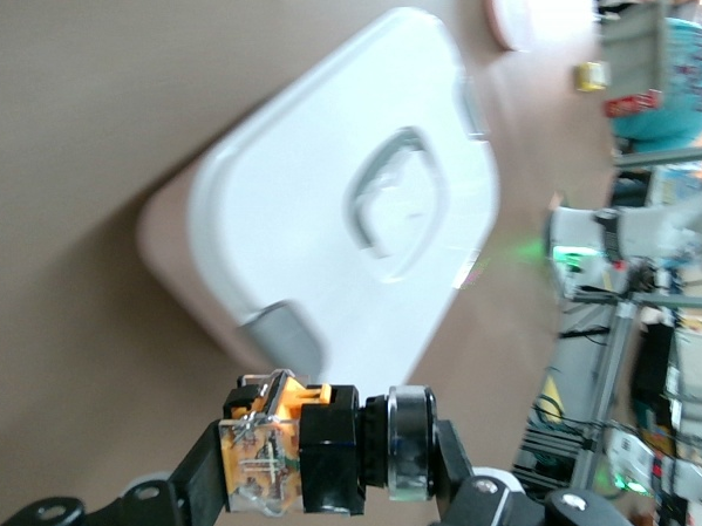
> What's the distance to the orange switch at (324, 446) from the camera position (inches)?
~5.1 inches
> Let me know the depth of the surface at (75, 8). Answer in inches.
~13.5 inches
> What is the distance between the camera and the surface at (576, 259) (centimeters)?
~105.5 centimeters
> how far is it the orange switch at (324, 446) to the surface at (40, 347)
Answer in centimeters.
~28.7 centimeters
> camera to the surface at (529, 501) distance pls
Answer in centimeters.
~11.0 centimeters
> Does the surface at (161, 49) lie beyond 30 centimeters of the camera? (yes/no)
yes
